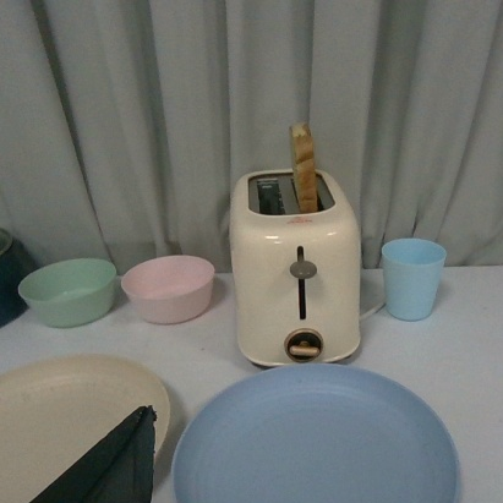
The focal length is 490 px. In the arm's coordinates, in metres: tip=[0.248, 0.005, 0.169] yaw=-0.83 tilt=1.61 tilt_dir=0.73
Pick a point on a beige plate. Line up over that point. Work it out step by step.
Beige plate: pixel (18, 448)
Where the gripper would land: below the image
Gap right in the image ≈ -0.261 m
Gap up in the image ≈ 0.242 m
Image right, in the arm's axes = (cos(yaw), sin(yaw)) = (cos(-0.83), sin(-0.83)) = (0.675, -0.738)
Image up, in the arm's axes = (-sin(yaw), cos(yaw)) = (0.738, 0.675)
Move = gap right × image right + gap up × image up = -0.261 × (0.675, -0.738) + 0.242 × (0.738, 0.675) = (0.002, 0.356) m
Target = tip + move = (0.248, 0.005) + (0.002, 0.356) = (0.250, 0.361) m
Length of the move = √(0.002² + 0.356²) = 0.356 m
Already lined up (within 0.02 m)? 0.356 ≥ 0.02, so no
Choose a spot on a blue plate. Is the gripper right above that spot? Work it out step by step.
Blue plate: pixel (316, 470)
Where the gripper would land: below the image
Gap right in the image ≈ 0.003 m
Gap up in the image ≈ 0.212 m
Image right, in the arm's axes = (cos(yaw), sin(yaw)) = (cos(-0.83), sin(-0.83)) = (0.675, -0.738)
Image up, in the arm's axes = (-sin(yaw), cos(yaw)) = (0.738, 0.675)
Move = gap right × image right + gap up × image up = 0.003 × (0.675, -0.738) + 0.212 × (0.738, 0.675) = (0.158, 0.141) m
Target = tip + move = (0.248, 0.005) + (0.158, 0.141) = (0.406, 0.146) m
Length of the move = √(0.158² + 0.141²) = 0.212 m
Lined up (within 0.02 m)? 0.212 ≥ 0.02, so no
